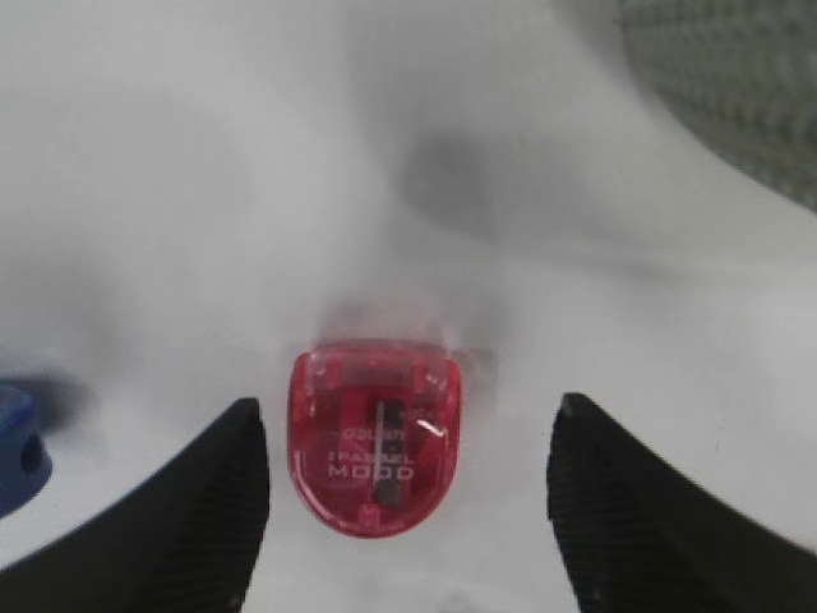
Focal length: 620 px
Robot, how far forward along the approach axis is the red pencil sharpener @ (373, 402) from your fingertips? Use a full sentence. Along where the gripper points, the separation between its tips and the red pencil sharpener @ (373, 402) is 7 mm.
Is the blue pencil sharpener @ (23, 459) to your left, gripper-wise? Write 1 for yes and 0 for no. 1
